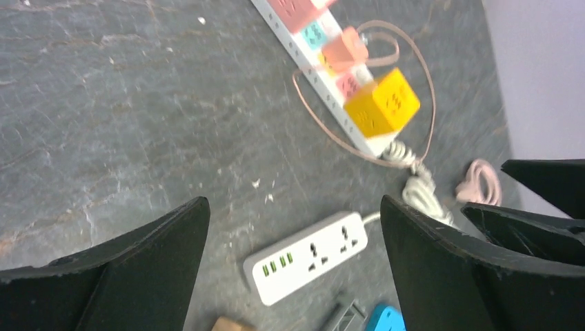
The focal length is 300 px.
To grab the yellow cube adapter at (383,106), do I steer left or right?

That's right.

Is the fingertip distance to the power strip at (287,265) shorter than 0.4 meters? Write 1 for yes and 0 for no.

1

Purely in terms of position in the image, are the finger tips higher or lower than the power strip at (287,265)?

The finger tips are higher in the image.

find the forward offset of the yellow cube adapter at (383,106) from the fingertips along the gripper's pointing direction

The yellow cube adapter at (383,106): 0.197 meters.

